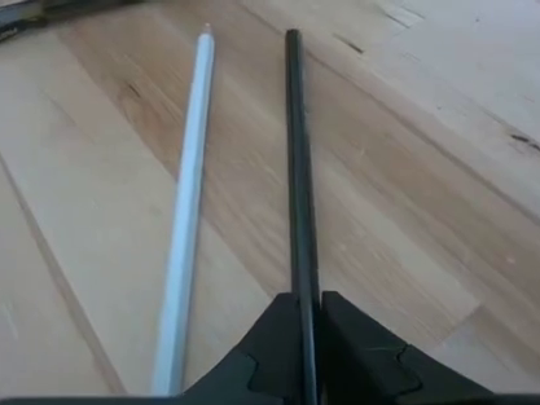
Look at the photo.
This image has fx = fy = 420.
Q1. If a person described the thin black stick @ (301, 199) as being to the left of the white pencil @ (168, 368) here, did they make an error?
A1. yes

Q2. Is pulling the thin black stick @ (301, 199) to the right in the photo a way to move it away from the white pencil @ (168, 368)?
A2. yes

